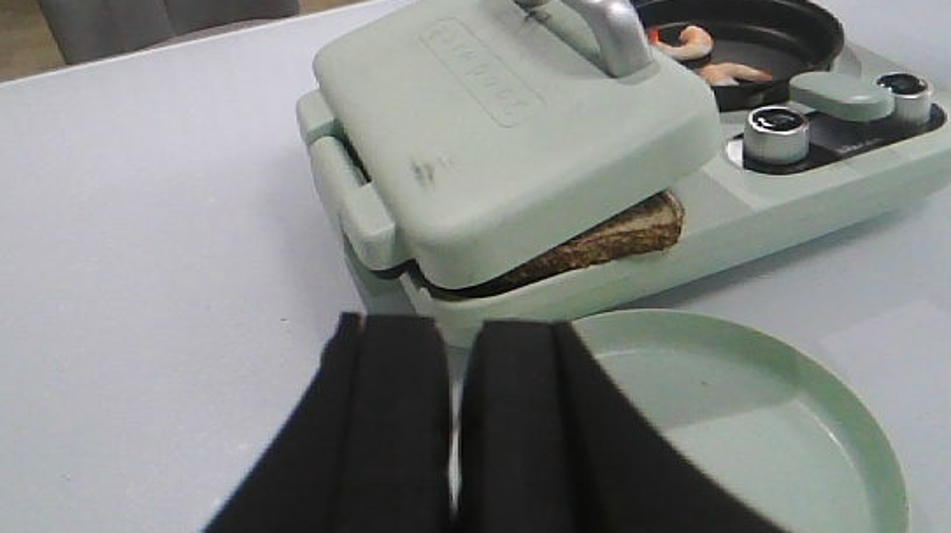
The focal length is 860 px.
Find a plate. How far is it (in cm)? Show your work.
Location: (762, 446)
Edges: (618, 311), (909, 529)
Span in the image = sqrt((909 - 618)^2 + (529 - 311)^2) = 364 px
True span ≈ 15.4 cm
Distance = focal length * true span / span in the image = 860 * 15.4 / 364 = 36.4 cm
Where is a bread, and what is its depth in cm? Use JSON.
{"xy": [604, 242], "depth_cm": 41.2}
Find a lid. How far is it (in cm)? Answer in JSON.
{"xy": [509, 127], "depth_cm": 43.3}
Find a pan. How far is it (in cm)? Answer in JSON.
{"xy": [744, 39], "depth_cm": 61.9}
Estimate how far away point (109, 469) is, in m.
0.417
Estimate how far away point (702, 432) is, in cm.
39.3
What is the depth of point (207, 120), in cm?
72.5
